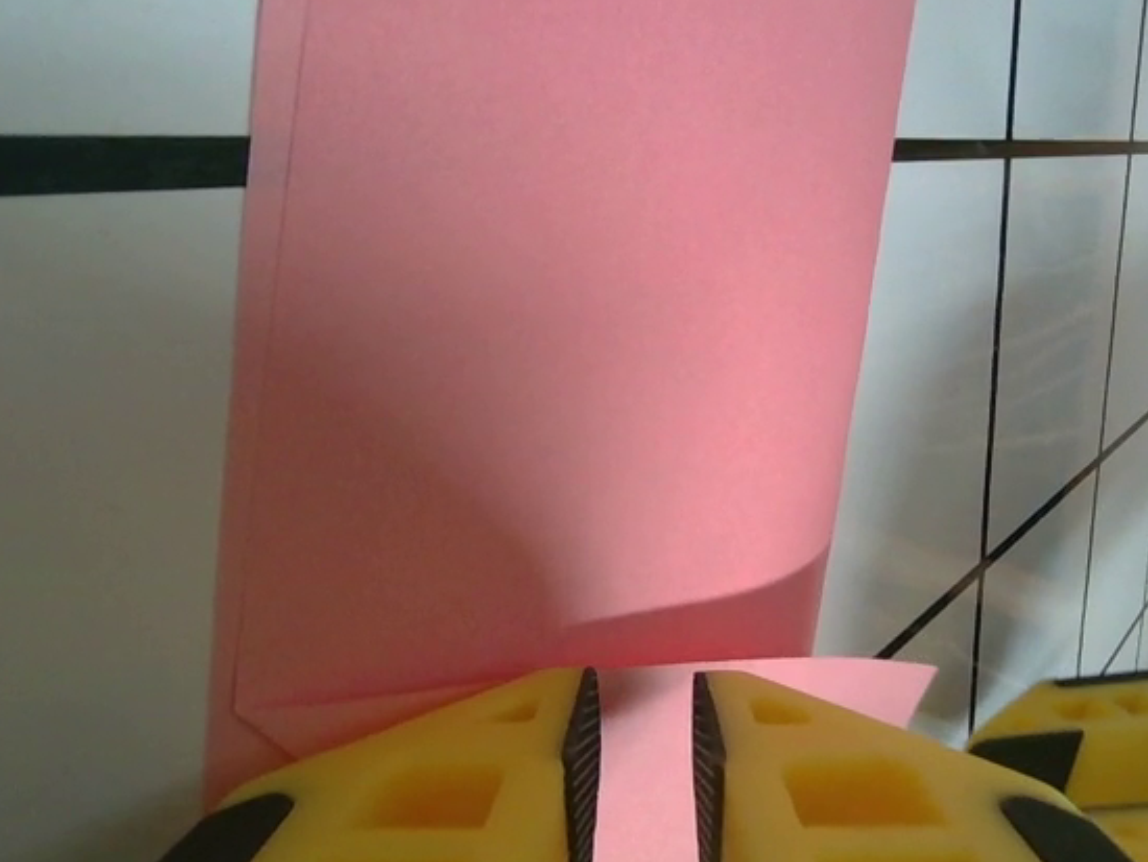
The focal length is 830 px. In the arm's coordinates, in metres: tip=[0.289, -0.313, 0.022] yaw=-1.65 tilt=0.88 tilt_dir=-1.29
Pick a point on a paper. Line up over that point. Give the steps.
Paper: at (577, 138)
Spot straight below the gripper: (570, 669)
Offset right in the image: about 0.002 m
Offset up in the image: about 0.062 m
Image right, in the arm's axes = (cos(yaw), sin(yaw)) = (cos(-1.65), sin(-1.65)) = (-0.079, -0.997)
Image up, in the arm's axes = (-sin(yaw), cos(yaw)) = (0.997, -0.079)
Move = offset right * image right + offset up * image up = 0.002 * (-0.079, -0.997) + 0.062 * (0.997, -0.079) = (0.062, -0.007) m
New position = tip + move = (0.289, -0.313) + (0.062, -0.007) = (0.351, -0.320) m
Distance to move = sqrt(0.062^2 + (-0.007)^2) = 0.062 m
Lined up already (within 0.02 m)? 0.062 >= 0.02, so no
